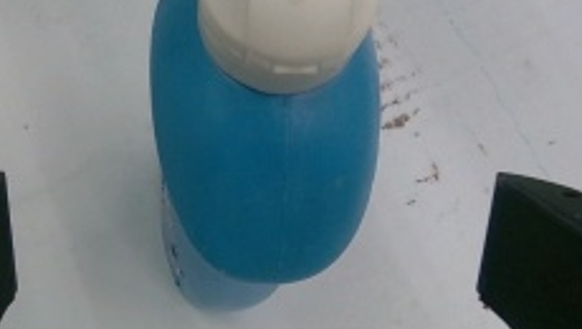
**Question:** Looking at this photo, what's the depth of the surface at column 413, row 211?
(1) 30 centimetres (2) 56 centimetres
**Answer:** (1) 30 centimetres

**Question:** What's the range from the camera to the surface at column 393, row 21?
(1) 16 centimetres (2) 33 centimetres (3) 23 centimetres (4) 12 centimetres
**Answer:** (2) 33 centimetres

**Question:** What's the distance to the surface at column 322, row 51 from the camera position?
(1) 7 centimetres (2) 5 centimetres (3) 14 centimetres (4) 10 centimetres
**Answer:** (4) 10 centimetres

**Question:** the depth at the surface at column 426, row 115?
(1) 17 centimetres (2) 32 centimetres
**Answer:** (2) 32 centimetres

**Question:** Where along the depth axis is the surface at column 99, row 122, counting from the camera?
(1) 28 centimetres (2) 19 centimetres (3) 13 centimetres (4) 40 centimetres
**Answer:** (1) 28 centimetres

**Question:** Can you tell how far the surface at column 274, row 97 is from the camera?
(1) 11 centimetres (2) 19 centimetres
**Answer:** (1) 11 centimetres

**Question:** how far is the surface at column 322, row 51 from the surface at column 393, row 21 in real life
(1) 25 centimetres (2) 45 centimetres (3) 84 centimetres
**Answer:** (1) 25 centimetres

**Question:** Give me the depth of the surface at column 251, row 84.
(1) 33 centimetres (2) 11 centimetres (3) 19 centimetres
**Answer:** (2) 11 centimetres

